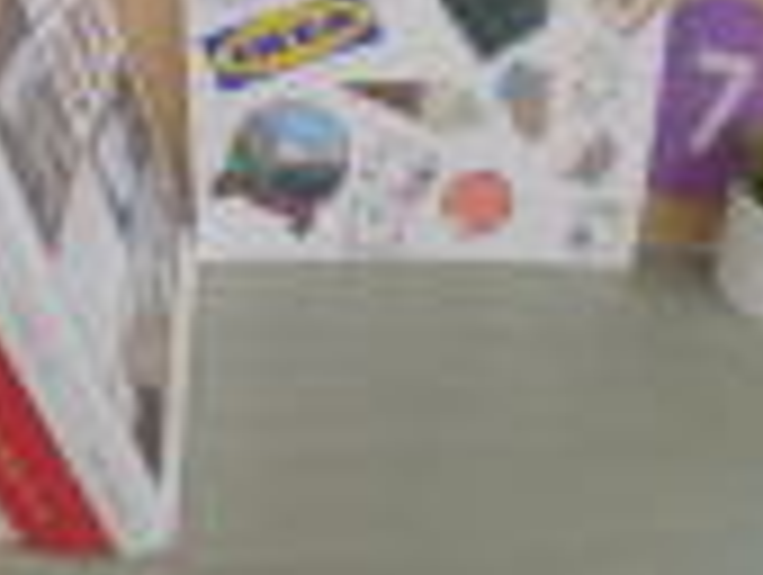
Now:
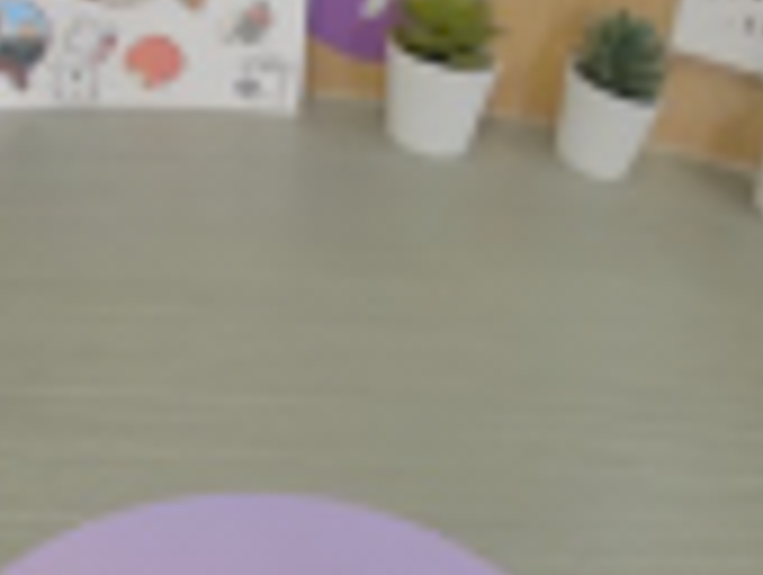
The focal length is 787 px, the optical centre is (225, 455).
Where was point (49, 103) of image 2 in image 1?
[336, 253]
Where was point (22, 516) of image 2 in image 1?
out of view
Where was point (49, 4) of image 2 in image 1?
[348, 119]
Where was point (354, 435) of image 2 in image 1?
out of view
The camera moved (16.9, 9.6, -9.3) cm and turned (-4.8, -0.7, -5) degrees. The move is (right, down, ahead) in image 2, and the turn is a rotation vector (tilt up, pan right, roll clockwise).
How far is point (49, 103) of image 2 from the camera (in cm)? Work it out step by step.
In image 1: (336, 253)
Lens distortion: too large to triangulate
Depth by eye ≈ 42.9 cm
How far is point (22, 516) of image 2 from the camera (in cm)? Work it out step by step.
In image 1: out of view, so can't triangulate
Depth by eye ≈ 26.8 cm
